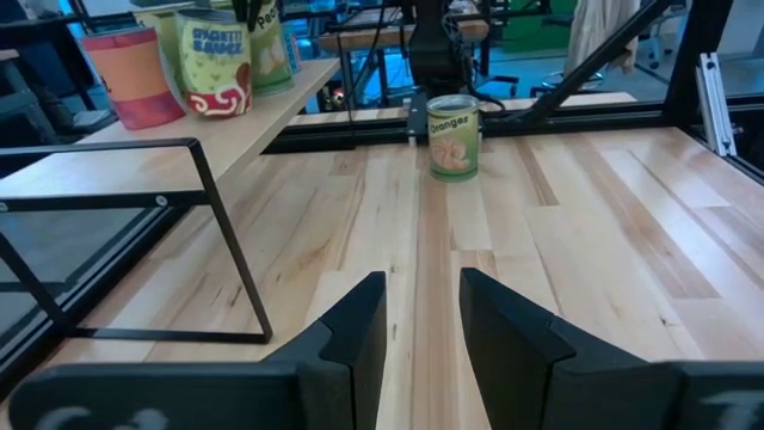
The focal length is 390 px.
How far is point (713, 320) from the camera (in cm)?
30.1
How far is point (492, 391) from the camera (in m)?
0.082
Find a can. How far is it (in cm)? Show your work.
Pixel: (451, 109)
Edge pixels: (452, 94), (455, 180)
Apparent span = sqrt((455 - 452)^2 + (180 - 94)^2) = 86 px
Physical span: about 11.2 cm
Depth = focal length * physical span / apparent span = 390 * 11.2 / 86 = 50.8 cm
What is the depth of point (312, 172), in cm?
59.6
